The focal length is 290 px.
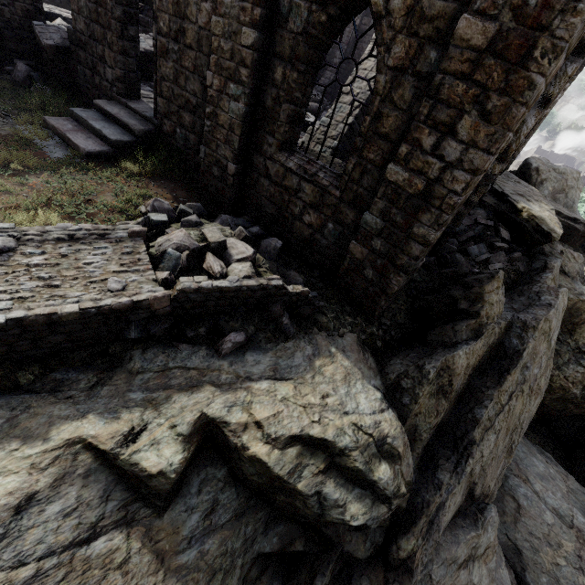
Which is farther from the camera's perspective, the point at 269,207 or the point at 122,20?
the point at 122,20

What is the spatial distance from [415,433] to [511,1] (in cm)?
700

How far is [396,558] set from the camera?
525cm

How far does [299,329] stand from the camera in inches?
234

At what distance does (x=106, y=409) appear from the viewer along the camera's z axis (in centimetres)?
387

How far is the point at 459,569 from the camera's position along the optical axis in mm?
6773

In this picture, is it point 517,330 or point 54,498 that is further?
point 517,330

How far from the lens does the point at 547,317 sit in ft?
30.2

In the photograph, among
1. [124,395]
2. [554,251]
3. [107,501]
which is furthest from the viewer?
[554,251]

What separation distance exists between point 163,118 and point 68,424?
880 cm

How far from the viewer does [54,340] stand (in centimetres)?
401

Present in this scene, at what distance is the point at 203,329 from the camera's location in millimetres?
5039

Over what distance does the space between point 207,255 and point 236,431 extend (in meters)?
3.22

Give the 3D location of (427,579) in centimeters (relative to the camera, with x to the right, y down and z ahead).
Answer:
(290, 616, 629)

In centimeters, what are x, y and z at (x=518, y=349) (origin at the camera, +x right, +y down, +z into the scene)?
(658, 166, 851)

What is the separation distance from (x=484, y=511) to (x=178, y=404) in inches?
347

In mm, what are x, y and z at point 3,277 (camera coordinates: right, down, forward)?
(-3983, -208, 4027)

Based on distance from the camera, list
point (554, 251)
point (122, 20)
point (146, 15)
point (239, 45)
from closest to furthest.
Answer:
1. point (239, 45)
2. point (122, 20)
3. point (554, 251)
4. point (146, 15)

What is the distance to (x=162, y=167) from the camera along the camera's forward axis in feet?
29.4

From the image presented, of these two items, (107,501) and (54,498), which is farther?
(107,501)

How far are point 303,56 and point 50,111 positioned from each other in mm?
8606

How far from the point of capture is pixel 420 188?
5.03 metres

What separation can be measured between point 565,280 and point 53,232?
1915cm
